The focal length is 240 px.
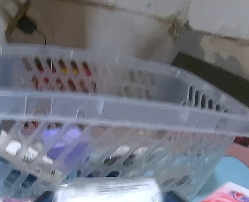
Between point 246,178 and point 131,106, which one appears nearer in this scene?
point 131,106

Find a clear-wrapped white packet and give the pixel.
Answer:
(109,199)

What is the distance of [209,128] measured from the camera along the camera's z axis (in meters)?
0.18

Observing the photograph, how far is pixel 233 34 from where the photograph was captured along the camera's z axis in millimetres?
1056

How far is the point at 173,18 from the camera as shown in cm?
119.7

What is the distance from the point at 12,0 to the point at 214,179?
0.79 m

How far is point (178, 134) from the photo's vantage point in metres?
0.19

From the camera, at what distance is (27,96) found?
0.437ft

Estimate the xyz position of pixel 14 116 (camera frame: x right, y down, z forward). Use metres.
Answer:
(-0.066, 0.008, 0.132)

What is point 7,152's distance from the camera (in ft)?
0.51

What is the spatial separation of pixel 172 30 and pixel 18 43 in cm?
79.1

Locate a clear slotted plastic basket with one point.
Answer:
[58, 104]

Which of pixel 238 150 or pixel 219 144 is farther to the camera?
pixel 238 150

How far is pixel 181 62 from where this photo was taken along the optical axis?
1237 millimetres

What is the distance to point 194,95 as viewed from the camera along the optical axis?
0.32 m

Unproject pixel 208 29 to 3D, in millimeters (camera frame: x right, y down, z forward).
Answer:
(442, -388, 1162)

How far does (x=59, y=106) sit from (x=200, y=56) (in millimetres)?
1168

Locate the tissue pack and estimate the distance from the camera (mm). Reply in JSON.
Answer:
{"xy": [236, 199], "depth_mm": 159}

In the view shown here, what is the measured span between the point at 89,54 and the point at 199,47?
1014 millimetres

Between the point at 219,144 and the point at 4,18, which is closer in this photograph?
the point at 219,144
